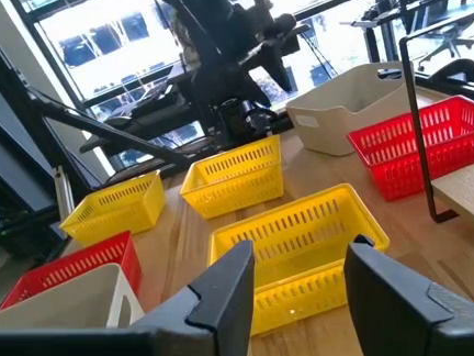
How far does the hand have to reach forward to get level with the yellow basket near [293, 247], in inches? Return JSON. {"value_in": 9.7}
